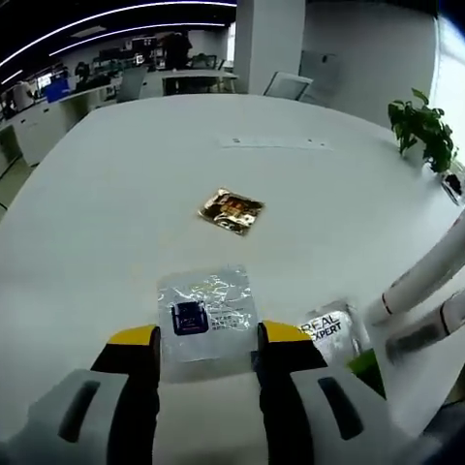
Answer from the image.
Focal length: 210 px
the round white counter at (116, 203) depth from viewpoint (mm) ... 261
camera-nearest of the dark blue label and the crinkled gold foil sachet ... dark blue label
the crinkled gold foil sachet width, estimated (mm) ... 66
